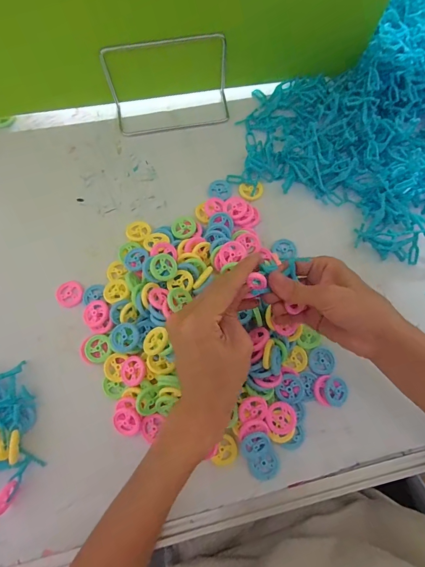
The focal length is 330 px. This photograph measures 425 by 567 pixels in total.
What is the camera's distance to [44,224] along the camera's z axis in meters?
0.42

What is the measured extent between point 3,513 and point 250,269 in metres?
0.33

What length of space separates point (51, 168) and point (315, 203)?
34.1 cm

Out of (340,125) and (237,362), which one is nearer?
(237,362)

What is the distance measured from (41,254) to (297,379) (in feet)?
1.09

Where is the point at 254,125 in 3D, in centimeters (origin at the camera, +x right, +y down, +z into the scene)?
(5.7, -21.3, 45.1)

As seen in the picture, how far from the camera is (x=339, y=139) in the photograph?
1.390ft

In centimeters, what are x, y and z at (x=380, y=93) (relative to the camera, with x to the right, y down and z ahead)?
(21.1, -23.9, 42.1)

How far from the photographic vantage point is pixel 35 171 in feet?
1.42

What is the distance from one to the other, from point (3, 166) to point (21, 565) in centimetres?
44.2

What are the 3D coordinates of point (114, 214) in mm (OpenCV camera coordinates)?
(-122, -86, 415)

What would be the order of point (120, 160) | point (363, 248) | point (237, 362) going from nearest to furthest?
point (237, 362), point (363, 248), point (120, 160)

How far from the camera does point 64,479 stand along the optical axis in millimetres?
356

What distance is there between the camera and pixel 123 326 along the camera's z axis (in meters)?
0.35

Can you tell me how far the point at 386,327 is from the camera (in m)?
0.27

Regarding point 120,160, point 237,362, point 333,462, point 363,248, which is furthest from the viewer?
point 120,160

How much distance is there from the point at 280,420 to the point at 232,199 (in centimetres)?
25.4

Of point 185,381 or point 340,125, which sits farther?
point 340,125

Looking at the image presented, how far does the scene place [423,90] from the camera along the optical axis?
42.2 cm

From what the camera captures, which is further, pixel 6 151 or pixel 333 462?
pixel 6 151

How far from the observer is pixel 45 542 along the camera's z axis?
32.1 cm

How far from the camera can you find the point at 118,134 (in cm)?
44.9

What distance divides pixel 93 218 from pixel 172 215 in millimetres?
99
